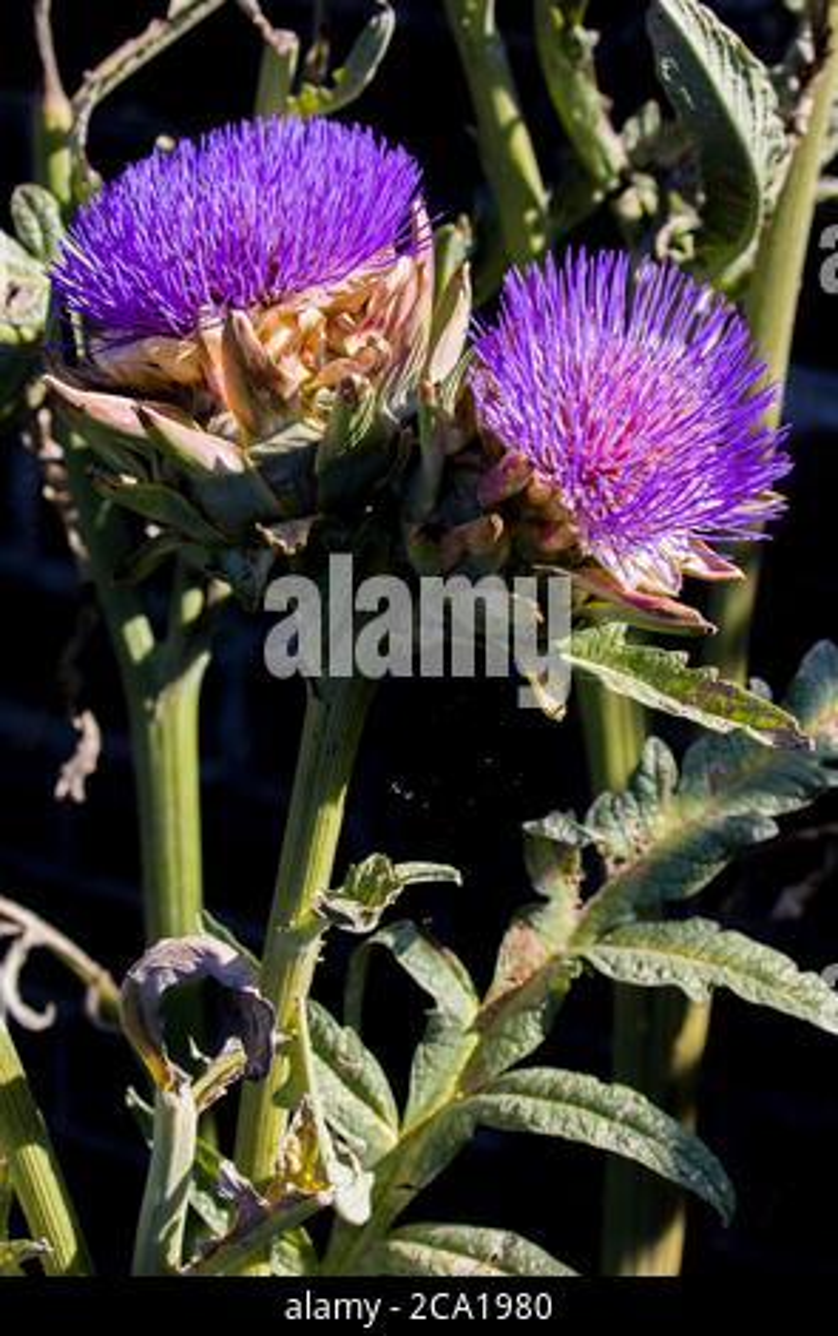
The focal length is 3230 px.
camera to the purple florets near <237, 223> distance pls
(Unit: cm) Number only.
97.2

camera to the green leaf near <532, 950> distance pls
(Unit: cm) Number only.
112.1

camera to the thick green stem near <154, 712> distance pls
(Unit: cm) Number only.
118.9

camera to the purple artichoke flower near <251, 336> distance pls
(Unit: cm) Number only.
94.9

camera to the ridged stem near <294, 899> distance pls
(Unit: cm) Number only.
101.1

camera to point <61, 112> distance pls
(Unit: cm) Number only.
116.5

How far back from the lens is point <214, 214>, in cm? Number only.
97.5

